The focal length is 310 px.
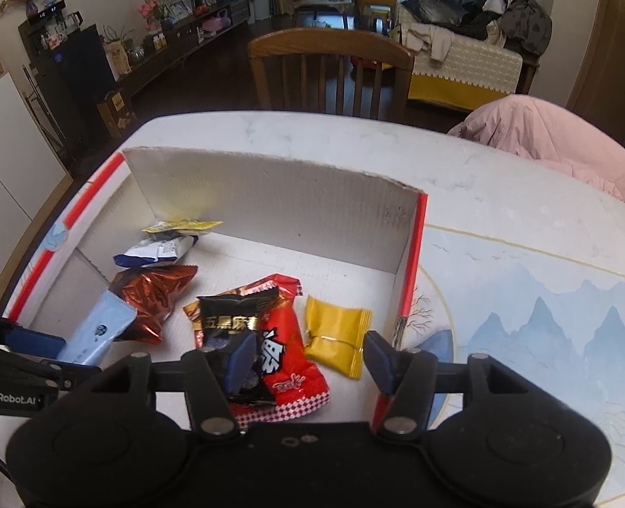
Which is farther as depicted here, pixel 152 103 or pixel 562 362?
pixel 152 103

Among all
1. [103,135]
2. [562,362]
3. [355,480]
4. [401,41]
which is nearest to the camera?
[355,480]

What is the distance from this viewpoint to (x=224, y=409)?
61mm

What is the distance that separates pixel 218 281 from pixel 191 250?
52 millimetres

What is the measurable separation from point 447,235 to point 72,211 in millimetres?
371

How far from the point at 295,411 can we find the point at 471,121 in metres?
0.669

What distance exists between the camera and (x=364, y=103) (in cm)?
188.9

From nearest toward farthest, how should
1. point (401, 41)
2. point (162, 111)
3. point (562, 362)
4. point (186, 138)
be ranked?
1. point (562, 362)
2. point (186, 138)
3. point (401, 41)
4. point (162, 111)

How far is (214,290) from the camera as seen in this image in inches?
11.18

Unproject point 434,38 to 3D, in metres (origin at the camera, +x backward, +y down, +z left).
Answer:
(-1.254, -1.147, -0.645)

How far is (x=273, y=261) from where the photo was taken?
11.79 inches

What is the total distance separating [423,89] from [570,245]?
5.332 ft

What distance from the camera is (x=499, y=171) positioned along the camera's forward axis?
1.206 feet

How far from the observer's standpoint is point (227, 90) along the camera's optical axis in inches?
83.22

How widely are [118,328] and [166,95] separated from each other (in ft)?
8.761

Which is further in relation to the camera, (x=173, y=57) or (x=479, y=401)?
(x=173, y=57)

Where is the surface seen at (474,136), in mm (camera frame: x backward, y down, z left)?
(-582, -262, -358)

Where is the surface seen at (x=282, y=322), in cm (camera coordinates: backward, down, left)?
(-20.6, 4.6, 2.0)

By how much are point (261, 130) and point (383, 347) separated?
404mm

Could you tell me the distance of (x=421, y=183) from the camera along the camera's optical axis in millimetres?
354

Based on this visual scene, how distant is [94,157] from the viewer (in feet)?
5.694

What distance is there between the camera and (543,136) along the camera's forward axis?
1.544ft
